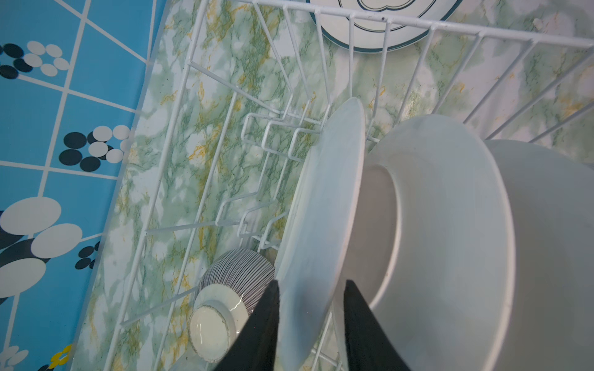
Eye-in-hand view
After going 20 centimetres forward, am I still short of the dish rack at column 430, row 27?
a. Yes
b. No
b.
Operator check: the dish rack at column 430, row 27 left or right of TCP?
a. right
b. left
a.
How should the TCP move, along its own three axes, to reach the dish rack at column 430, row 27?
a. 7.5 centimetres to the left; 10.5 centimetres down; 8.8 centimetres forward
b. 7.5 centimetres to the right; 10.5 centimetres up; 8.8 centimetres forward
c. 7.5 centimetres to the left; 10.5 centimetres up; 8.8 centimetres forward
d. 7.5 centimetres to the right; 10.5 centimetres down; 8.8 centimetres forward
b.
